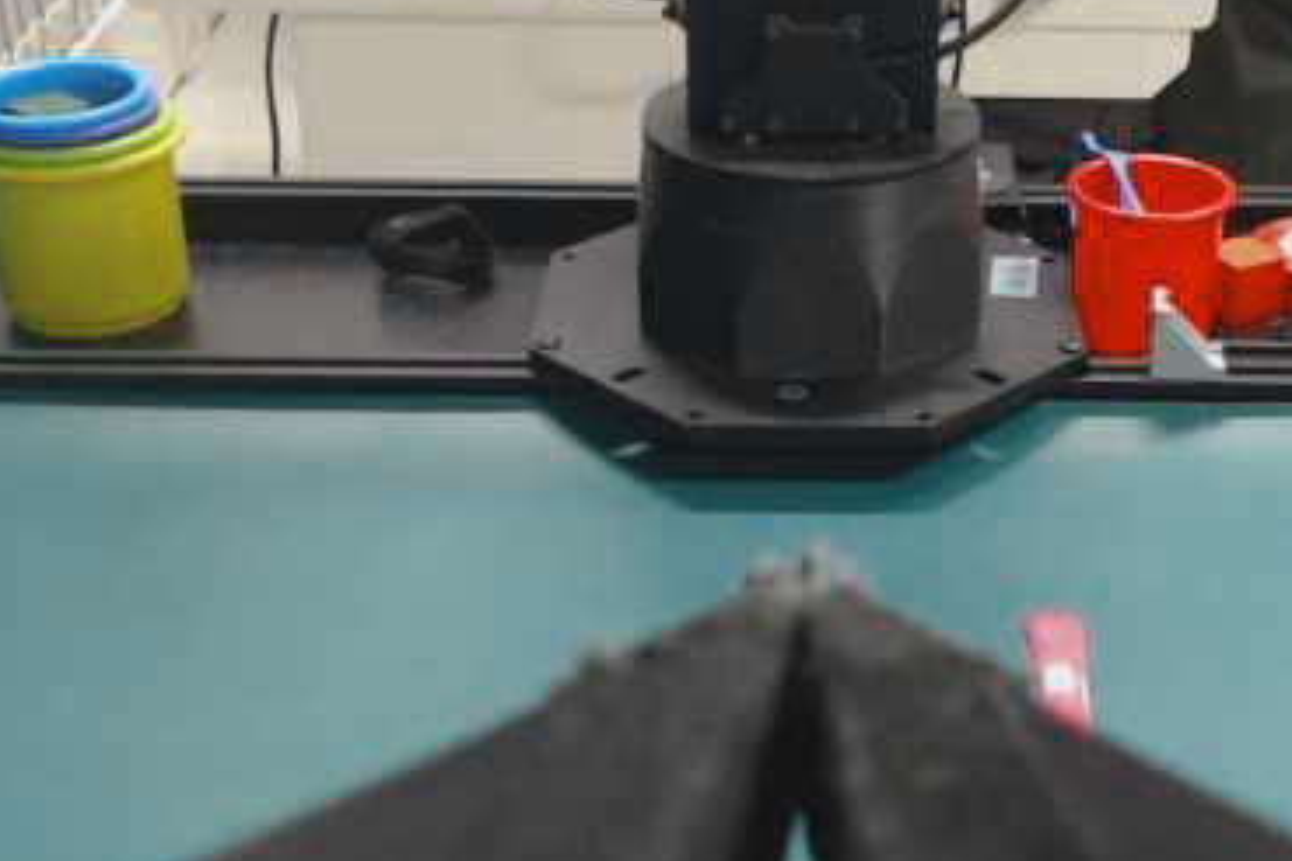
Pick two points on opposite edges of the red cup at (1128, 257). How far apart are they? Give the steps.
Real size ~ 5.5 cm
Edge pixels: (1073, 257), (1220, 257)
Apparent size = 1220 - 1073 = 147 px
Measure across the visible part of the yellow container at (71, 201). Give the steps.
Real size ~ 7.2 cm
Edge pixels: (73, 151), (98, 339)
Apparent size = sqrt((98 - 73)**2 + (339 - 151)**2) = 190 px
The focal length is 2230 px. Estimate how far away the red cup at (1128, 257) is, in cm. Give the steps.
Distance from the camera = focal length * real size / apparent size = 2230 * 5.5 / 147 = 83.4 cm
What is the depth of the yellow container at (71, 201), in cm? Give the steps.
Distance from the camera = focal length * real size / apparent size = 2230 * 7.2 / 190 = 84.5 cm
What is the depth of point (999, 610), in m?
0.687
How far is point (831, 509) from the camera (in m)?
0.739
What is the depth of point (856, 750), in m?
0.087
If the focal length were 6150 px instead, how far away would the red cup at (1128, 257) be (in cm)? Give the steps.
Distance from the camera = focal length * real size / apparent size = 6150 * 5.5 / 147 = 230.1 cm
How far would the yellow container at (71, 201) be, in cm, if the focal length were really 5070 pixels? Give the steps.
Distance from the camera = focal length * real size / apparent size = 5070 * 7.2 / 190 = 192.1 cm
